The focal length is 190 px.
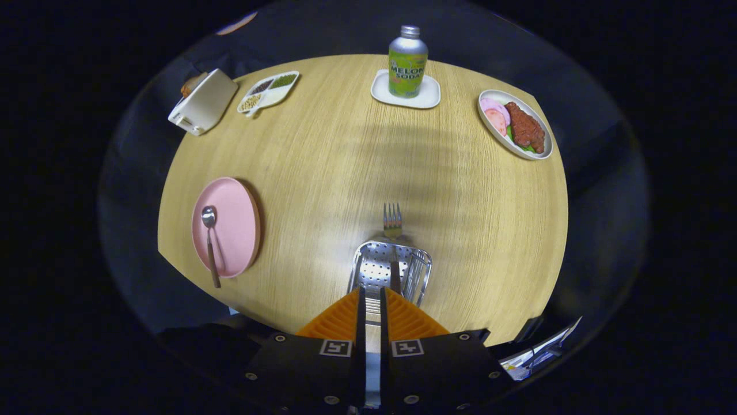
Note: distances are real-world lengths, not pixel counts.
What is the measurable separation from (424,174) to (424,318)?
0.243 meters

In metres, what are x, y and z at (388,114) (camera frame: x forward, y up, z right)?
(0.300, 0.210, 0.027)

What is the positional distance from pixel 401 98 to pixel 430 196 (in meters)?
0.231

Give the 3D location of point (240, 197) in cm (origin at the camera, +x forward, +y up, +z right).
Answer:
(28.8, 3.8, -24.9)

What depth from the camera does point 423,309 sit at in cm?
26.2

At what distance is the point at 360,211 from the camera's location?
11.18 inches

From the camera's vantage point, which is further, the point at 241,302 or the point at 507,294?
the point at 241,302

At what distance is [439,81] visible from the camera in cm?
30.3

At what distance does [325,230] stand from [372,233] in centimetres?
7.3

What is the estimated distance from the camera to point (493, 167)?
0.904ft

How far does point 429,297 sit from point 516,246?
0.183 meters

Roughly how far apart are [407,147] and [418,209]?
120 millimetres

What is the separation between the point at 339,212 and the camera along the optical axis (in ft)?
0.938

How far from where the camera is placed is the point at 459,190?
0.907 feet

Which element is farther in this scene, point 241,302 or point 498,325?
point 241,302

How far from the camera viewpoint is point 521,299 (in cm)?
24.6

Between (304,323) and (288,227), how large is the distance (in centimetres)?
20.5

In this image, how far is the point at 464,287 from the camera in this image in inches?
10.20

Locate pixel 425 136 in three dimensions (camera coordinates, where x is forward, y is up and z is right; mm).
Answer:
(290, 156, 90)

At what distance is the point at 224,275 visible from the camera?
0.262m
